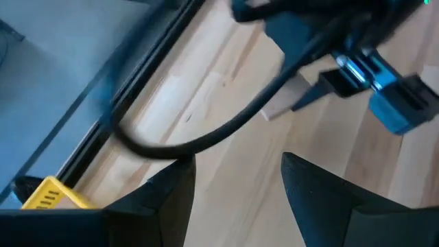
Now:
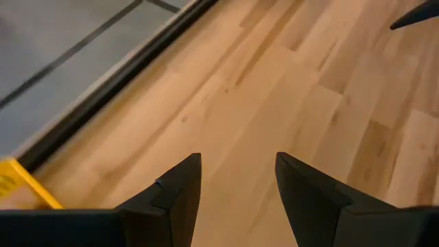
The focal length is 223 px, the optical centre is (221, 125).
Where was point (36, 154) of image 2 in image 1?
[72, 170]
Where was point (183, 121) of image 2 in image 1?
[187, 120]
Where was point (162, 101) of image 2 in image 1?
[167, 106]
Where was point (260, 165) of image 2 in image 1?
[262, 150]
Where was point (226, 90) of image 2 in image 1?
[224, 84]
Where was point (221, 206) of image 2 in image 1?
[228, 194]
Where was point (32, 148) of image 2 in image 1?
[68, 165]
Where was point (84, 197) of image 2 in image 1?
[113, 201]
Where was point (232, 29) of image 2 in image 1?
[223, 22]
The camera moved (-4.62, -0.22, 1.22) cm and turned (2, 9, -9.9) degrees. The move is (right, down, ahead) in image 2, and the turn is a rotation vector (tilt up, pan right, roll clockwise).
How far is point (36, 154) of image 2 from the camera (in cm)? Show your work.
In image 1: (72, 170)
Lens distortion: small
Without the rotation = (72, 170) rotated by (-2, -9, 9.9) degrees = (6, 151)
Shift in x = 6 - 36 = -30 px
Pixels from centre = 6 - 221 = -215 px
Depth = (focal length * move right - pixels from centre * move ahead) / shift = (223 * (-4.62) - (-215) * 1.22) / (-30) = (-1030.26 - (-262.3)) / (-30) = -767.96 / (-30) = 25.6 cm
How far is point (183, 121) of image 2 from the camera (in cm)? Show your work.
In image 1: (187, 120)
Lens distortion: small
Without the rotation = (187, 120) rotated by (-2, -9, 9.9) degrees = (151, 119)
Shift in x = 151 - 183 = -32 px
Pixels from centre = 151 - 221 = -70 px
Depth = (focal length * move right - pixels from centre * move ahead) / shift = (223 * (-4.62) - (-70) * 1.22) / (-32) = (-1030.26 - (-85.4)) / (-32) = -944.86 / (-32) = 29.5 cm
